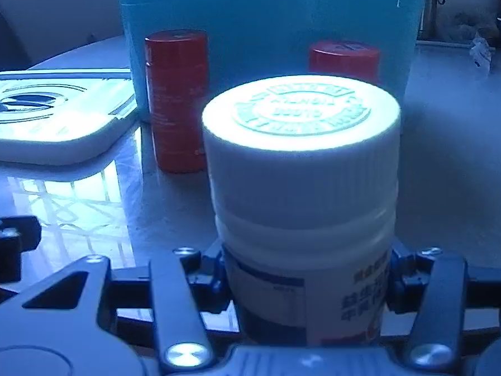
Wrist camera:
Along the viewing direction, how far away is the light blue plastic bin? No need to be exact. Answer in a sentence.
The light blue plastic bin has a depth from the camera of 328 millimeters.
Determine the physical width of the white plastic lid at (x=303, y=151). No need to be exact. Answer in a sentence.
Measured across, the white plastic lid at (x=303, y=151) comes to 37 millimeters.
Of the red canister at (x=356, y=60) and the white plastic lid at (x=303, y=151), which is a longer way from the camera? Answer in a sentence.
Given the red canister at (x=356, y=60) and the white plastic lid at (x=303, y=151), the farther one from the lens is the red canister.
